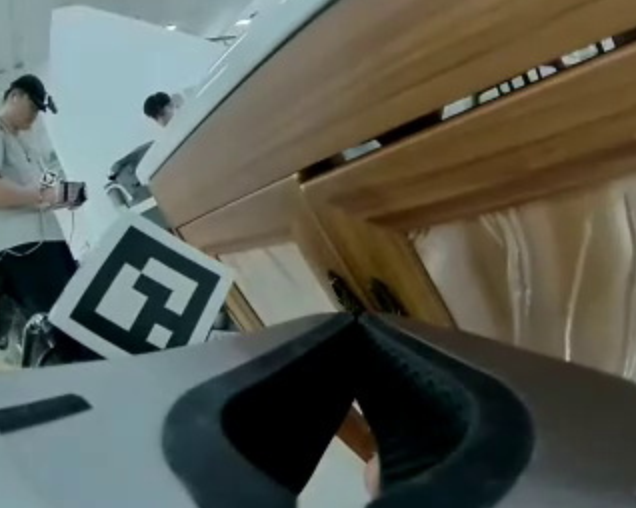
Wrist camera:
Input: What is the depth value of the point at (x=399, y=157)?
Output: 143 millimetres
Input: How long would a straight line from the point at (x=399, y=157) to the point at (x=105, y=101) be?
Output: 3845 millimetres
Input: The point at (x=167, y=61) is how far from the camera?
Output: 3402 millimetres
Input: The point at (x=231, y=151) and the point at (x=583, y=103): which one is nearer to the camera?
Output: The point at (x=583, y=103)
Input: What depth would a depth sensor at the camera report for the point at (x=105, y=101)?
Output: 2737 millimetres
Input: hey which is further back, the point at (x=113, y=65) or the point at (x=507, y=87)
Output: The point at (x=113, y=65)
Input: how far is it the point at (x=507, y=87) to the point at (x=231, y=151)
Output: 196 millimetres
Input: Determine the distance from the point at (x=167, y=61) to the point at (x=113, y=65).
Output: 802 millimetres
